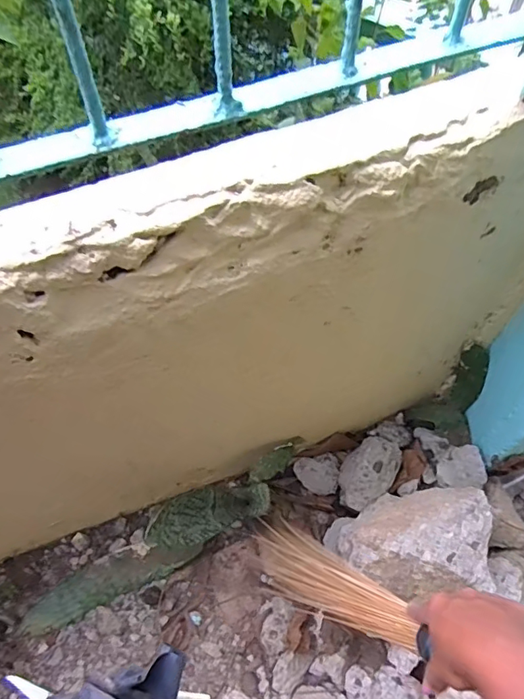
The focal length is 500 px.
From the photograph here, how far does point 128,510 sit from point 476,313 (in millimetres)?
762

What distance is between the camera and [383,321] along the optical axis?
2.455 ft

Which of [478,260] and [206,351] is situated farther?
[478,260]

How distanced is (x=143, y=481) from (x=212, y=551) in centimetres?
23.3

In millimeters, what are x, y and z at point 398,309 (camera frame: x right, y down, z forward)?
(199, -54, 736)

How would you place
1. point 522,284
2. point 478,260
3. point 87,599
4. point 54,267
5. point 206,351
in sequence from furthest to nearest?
point 87,599, point 522,284, point 478,260, point 206,351, point 54,267

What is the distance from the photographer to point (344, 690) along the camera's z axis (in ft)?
2.95

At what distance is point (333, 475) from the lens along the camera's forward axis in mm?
1097

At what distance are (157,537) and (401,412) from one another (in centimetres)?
67.2

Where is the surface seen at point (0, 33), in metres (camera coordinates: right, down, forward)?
(-0.412, -0.491, 0.869)

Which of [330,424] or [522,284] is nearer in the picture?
[522,284]

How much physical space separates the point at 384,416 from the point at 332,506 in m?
0.25

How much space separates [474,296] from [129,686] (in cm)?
72.2

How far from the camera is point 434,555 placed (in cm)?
81.4

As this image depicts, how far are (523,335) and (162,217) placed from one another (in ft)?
2.20

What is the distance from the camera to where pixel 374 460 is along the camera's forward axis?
1.03m

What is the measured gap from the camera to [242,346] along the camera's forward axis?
663mm

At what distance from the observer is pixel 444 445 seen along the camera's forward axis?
1097mm

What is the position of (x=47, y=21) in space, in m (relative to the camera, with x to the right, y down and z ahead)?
(-0.588, -0.887, 1.516)

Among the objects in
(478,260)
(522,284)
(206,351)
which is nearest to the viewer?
(206,351)

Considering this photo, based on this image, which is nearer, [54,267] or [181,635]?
[54,267]

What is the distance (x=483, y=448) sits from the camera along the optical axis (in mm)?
1045

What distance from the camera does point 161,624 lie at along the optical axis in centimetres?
94.5
